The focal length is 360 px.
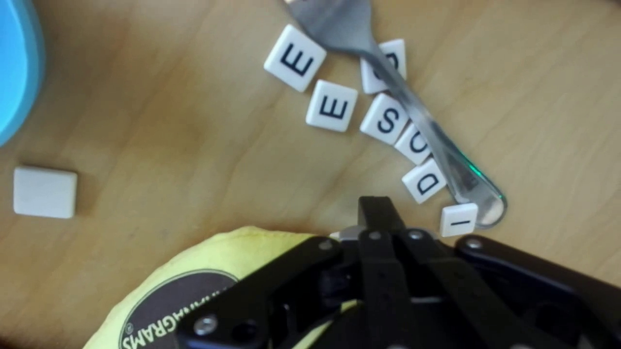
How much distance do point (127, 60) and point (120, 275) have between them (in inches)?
3.65

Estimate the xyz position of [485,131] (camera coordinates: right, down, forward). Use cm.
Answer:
(8.8, -2.3, 18.1)

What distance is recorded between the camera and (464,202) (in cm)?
19.4

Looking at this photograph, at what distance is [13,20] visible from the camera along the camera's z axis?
0.087 m

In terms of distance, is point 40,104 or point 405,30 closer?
point 40,104

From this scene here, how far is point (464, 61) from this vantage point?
0.529 feet

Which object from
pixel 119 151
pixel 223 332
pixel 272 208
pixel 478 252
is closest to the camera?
pixel 223 332

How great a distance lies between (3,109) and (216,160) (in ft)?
0.225

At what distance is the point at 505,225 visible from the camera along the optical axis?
215 millimetres

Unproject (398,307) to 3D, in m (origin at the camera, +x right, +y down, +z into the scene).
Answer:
(0.020, 0.031, 0.084)

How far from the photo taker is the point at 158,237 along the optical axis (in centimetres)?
15.5

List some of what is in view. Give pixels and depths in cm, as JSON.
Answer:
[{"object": "fork", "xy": [432, 128], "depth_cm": 16.1}]

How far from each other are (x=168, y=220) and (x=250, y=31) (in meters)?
0.085

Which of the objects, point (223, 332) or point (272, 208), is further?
point (272, 208)

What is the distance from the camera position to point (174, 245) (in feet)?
0.520

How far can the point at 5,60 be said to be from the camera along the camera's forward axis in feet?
0.314

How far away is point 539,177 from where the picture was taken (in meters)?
0.206

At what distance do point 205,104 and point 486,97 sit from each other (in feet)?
0.430
